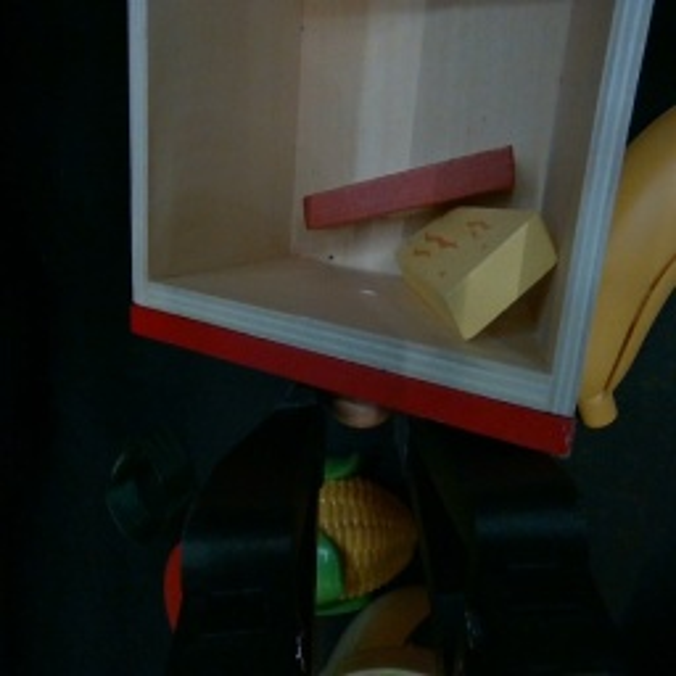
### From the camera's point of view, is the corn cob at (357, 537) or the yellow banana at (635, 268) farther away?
The corn cob.

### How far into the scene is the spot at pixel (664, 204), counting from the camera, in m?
0.126 m.

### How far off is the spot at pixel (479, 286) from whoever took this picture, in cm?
9.5 cm.

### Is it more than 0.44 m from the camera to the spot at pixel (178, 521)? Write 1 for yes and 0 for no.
0

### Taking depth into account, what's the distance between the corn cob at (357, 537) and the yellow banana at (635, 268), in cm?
12.6 cm.

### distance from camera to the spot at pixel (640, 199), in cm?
12.9 cm.

